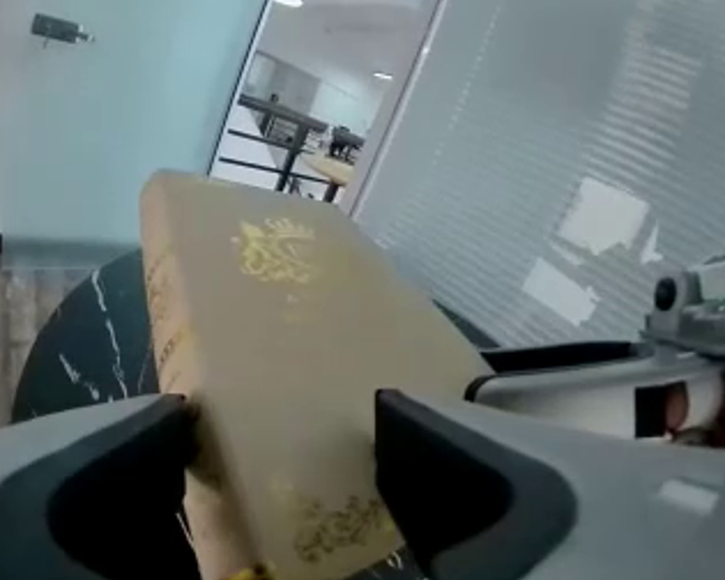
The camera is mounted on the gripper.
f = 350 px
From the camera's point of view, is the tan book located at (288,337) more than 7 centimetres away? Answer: Yep
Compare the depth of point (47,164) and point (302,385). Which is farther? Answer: point (47,164)
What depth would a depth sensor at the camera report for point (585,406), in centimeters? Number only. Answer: 12.7
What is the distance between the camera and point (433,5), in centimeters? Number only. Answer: 75.4
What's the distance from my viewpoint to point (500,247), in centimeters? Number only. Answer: 77.2
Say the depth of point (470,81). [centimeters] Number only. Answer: 75.6
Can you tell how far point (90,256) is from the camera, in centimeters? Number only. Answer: 130.6
